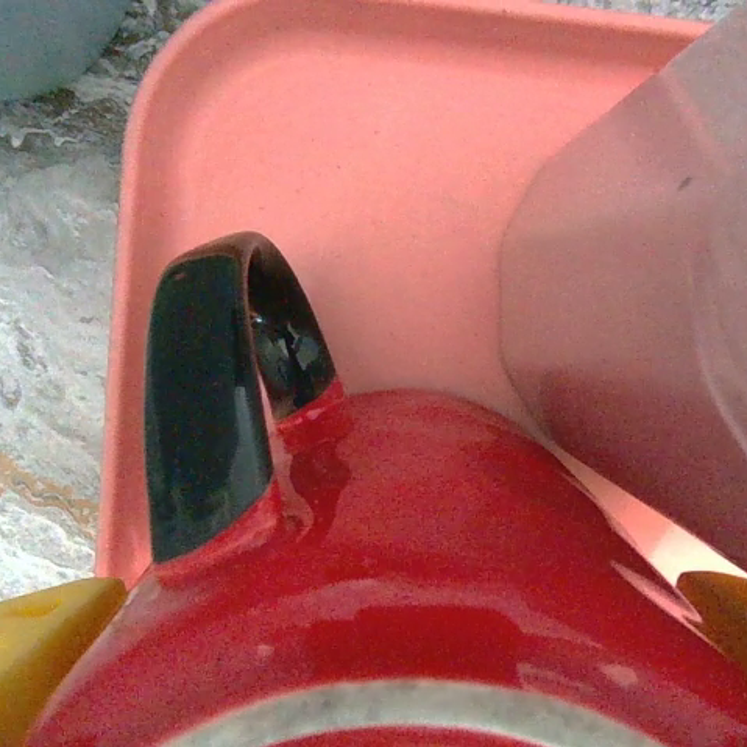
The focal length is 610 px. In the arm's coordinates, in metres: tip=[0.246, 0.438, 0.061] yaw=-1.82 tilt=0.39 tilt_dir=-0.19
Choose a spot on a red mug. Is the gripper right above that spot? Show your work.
Red mug: at (424, 577)
Where the gripper would land: (405, 531)
Error right in the picture: about 0.003 m
Error up in the picture: about 0.020 m, after correcting for the viewing angle (in raw pixels, the point is below the landing spot)
Picture right, in the arm's axes = (cos(yaw), sin(yaw)) = (cos(-1.82), sin(-1.82)) = (-0.247, -0.969)
Picture up, in the arm's axes = (-sin(yaw), cos(yaw)) = (0.969, -0.247)
Move = error right * picture right + error up * picture up = 0.003 * (-0.247, -0.969) + 0.020 * (0.969, -0.247) = (0.019, -0.008) m
New position = tip + move = (0.246, 0.438) + (0.019, -0.008) = (0.265, 0.430) m
Distance to move = sqrt(0.019^2 + (-0.008)^2) = 0.021 m
Lined up (within 0.02 m)? 0.021 >= 0.02, so no
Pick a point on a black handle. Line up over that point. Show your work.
Black handle: at (206, 407)
Where the gripper would land: (405, 531)
Error right in the picture: about -0.020 m
Error up in the picture: about 0.033 m
Picture right, in the arm's axes = (cos(yaw), sin(yaw)) = (cos(-1.82), sin(-1.82)) = (-0.247, -0.969)
Picture up, in the arm's axes = (-sin(yaw), cos(yaw)) = (0.969, -0.247)
Move = error right * picture right + error up * picture up = -0.020 * (-0.247, -0.969) + 0.033 * (0.969, -0.247) = (0.037, 0.011) m
New position = tip + move = (0.246, 0.438) + (0.037, 0.011) = (0.283, 0.449) m
Distance to move = sqrt(0.037^2 + 0.011^2) = 0.039 m
Lined up to begin with (within 0.02 m)? 0.039 >= 0.02, so no
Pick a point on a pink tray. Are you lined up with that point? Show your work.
Pink tray: at (407, 125)
Where the gripper would land: (405, 531)
Error right in the picture: about 0.002 m
Error up in the picture: about 0.084 m
Picture right, in the arm's axes = (cos(yaw), sin(yaw)) = (cos(-1.82), sin(-1.82)) = (-0.247, -0.969)
Picture up, in the arm's axes = (-sin(yaw), cos(yaw)) = (0.969, -0.247)
Move = error right * picture right + error up * picture up = 0.002 * (-0.247, -0.969) + 0.084 * (0.969, -0.247) = (0.081, -0.023) m
New position = tip + move = (0.246, 0.438) + (0.081, -0.023) = (0.327, 0.415) m
Distance to move = sqrt(0.081^2 + (-0.023)^2) = 0.084 m
Lined up (within 0.02 m)? 0.084 >= 0.02, so no
